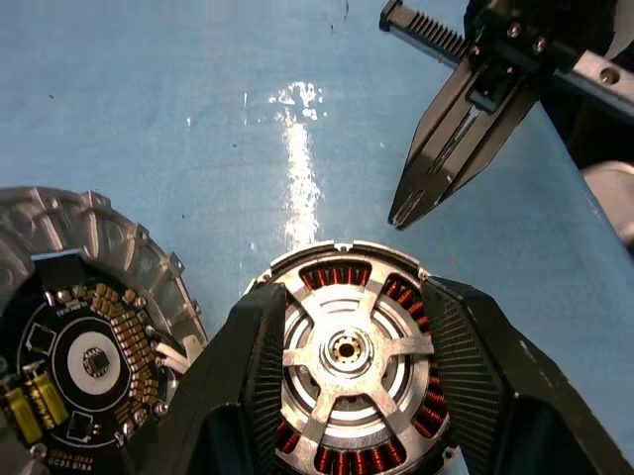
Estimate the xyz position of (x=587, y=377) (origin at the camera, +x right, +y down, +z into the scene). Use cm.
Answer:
(11.8, 5.7, 17.2)

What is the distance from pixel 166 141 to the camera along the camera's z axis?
0.826 ft

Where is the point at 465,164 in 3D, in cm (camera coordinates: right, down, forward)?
(5.2, -3.0, 14.0)

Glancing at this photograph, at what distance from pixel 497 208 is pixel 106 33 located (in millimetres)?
341

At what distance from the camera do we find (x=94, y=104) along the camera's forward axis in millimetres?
280

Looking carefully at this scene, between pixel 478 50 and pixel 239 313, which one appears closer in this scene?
pixel 239 313

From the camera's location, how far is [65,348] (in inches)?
3.81

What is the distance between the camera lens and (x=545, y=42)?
121 mm

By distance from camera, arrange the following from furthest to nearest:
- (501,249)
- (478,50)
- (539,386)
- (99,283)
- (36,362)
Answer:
(501,249) > (478,50) > (99,283) > (36,362) > (539,386)

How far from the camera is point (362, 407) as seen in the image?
12.9 cm

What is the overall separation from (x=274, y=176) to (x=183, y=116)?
0.289 feet

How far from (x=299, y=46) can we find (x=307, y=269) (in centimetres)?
22.5

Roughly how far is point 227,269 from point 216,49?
20.1cm

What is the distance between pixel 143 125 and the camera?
263 millimetres

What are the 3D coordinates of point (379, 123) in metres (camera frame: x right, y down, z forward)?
(0.039, -0.081, 0.253)

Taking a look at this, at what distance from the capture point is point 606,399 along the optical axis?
16.7 cm

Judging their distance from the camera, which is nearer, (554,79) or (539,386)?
(539,386)

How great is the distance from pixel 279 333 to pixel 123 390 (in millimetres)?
47

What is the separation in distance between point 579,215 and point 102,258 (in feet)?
0.76

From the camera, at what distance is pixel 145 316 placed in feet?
0.41

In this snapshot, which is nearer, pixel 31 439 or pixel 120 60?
pixel 31 439

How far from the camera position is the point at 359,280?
0.15 metres

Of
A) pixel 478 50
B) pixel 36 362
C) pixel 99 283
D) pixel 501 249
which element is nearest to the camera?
pixel 36 362
